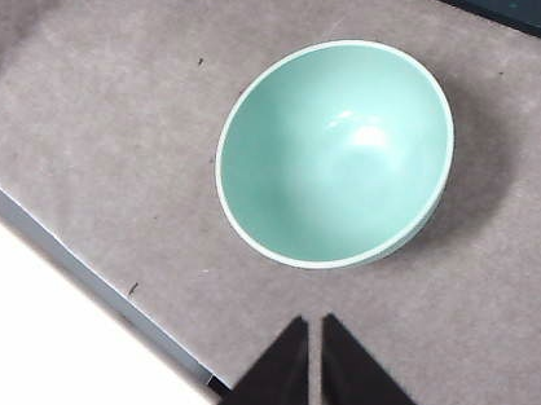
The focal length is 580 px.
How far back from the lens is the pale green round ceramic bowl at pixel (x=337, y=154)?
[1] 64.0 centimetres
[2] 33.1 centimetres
[2]

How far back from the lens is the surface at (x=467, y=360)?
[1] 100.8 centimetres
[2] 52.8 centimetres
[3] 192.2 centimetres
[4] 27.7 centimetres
[4]

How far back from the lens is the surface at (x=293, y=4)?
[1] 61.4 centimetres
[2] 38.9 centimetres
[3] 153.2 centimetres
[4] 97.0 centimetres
[2]

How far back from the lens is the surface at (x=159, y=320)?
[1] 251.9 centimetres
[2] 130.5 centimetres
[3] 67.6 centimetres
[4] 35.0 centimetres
[4]

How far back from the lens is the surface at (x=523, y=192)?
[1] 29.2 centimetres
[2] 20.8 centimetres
[1]

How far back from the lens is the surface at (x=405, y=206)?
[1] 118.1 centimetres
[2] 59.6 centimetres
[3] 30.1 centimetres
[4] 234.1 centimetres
[3]

